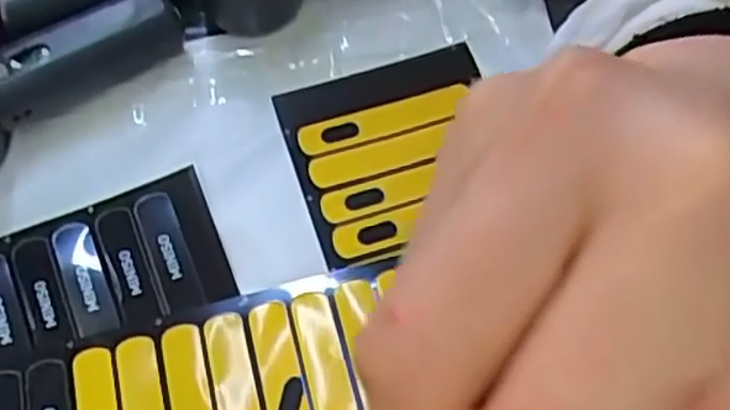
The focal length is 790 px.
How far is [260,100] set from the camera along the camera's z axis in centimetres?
40.8

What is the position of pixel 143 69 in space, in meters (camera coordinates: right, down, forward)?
(-0.115, -0.070, 0.411)

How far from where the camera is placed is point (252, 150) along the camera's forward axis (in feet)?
1.282

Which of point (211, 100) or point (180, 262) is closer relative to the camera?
point (180, 262)

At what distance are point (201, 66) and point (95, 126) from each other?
0.208 ft

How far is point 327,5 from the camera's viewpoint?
1.410 feet

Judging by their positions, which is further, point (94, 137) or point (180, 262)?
point (94, 137)

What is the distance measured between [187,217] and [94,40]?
104 mm

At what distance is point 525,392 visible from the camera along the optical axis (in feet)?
0.335

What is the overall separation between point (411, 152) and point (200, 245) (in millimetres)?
111

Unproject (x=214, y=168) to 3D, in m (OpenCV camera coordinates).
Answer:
(-0.075, -0.018, 0.391)

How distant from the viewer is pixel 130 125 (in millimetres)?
409

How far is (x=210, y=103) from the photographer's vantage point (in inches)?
16.16

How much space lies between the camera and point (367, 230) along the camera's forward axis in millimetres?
373

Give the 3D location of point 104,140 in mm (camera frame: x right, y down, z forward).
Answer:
(-133, -33, 403)

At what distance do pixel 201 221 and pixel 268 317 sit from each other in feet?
0.189

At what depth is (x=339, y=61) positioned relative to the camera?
415 millimetres

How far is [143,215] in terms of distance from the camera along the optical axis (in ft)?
1.200

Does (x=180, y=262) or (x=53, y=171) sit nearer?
(x=180, y=262)

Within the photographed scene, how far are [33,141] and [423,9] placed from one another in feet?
0.704
